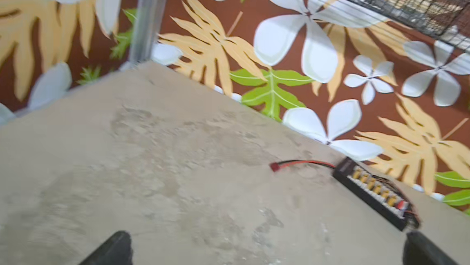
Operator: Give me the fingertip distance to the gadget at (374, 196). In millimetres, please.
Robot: approximately 438 millimetres
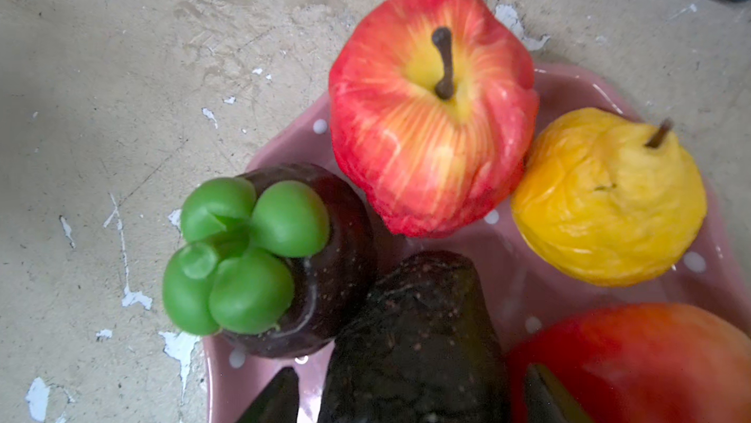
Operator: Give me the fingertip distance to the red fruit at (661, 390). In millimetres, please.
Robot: approximately 63 millimetres
